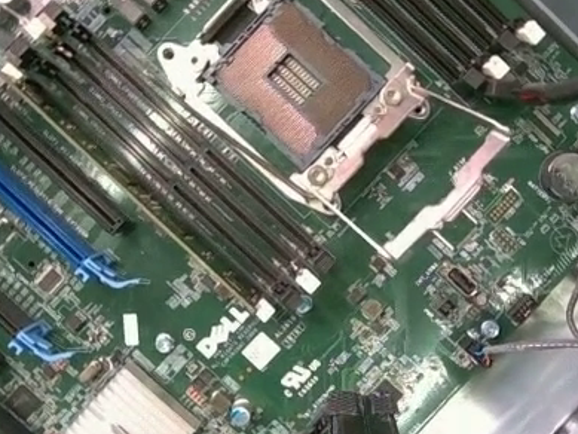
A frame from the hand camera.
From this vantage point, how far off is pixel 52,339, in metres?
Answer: 0.259 m
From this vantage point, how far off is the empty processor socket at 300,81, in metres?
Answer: 0.252 m
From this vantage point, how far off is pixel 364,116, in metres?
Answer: 0.248 m
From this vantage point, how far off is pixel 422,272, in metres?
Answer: 0.251 m
